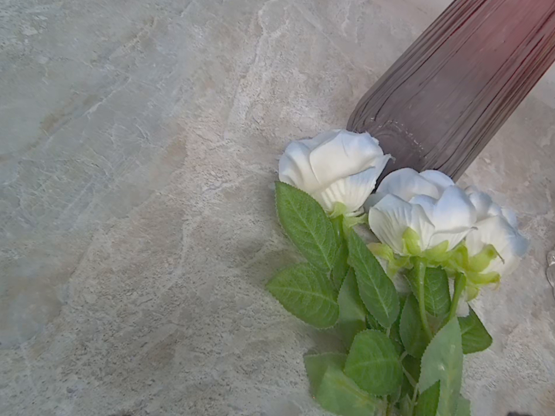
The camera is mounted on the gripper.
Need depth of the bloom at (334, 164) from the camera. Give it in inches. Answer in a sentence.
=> In this image, the depth of the bloom at (334, 164) is roughly 9.8 in.
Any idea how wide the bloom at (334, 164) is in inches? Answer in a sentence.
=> From the image, the width of the bloom at (334, 164) is estimated at 2.2 in.
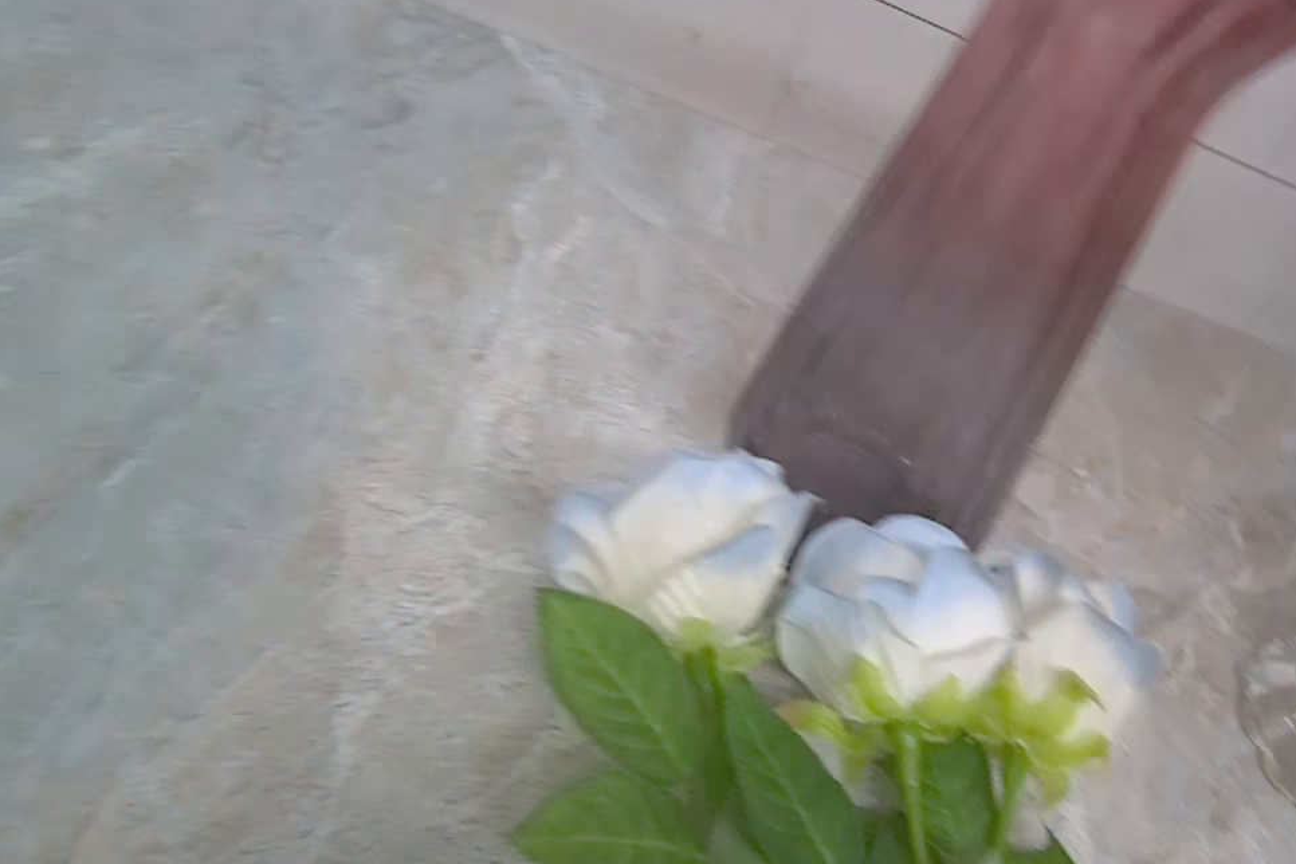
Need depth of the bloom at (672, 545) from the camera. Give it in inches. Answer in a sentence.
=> In this image, the depth of the bloom at (672, 545) is roughly 9.6 in.
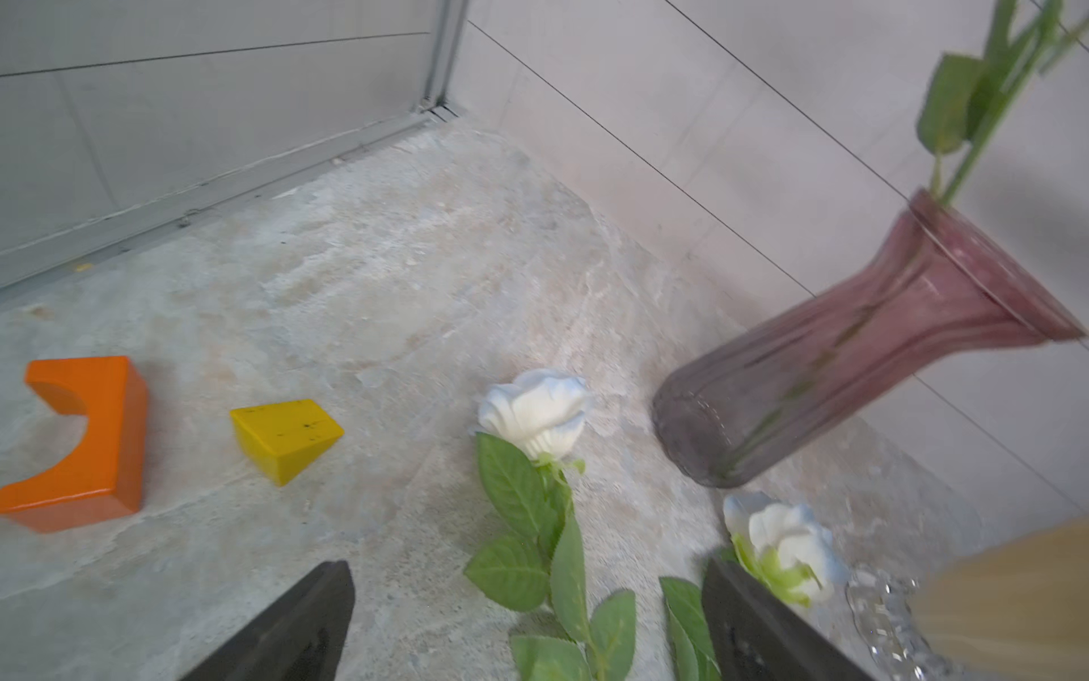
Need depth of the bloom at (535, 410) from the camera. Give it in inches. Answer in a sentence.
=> In this image, the depth of the bloom at (535, 410) is roughly 8.6 in.
